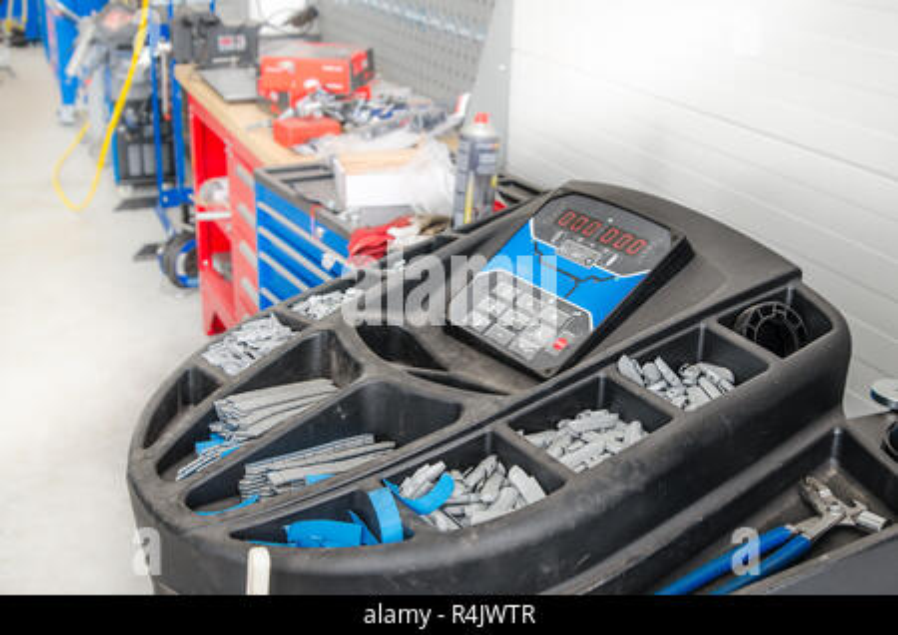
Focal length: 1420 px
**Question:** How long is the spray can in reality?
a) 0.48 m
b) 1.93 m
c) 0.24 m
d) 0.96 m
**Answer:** c

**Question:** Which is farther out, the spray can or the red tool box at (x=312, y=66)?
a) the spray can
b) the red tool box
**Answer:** b

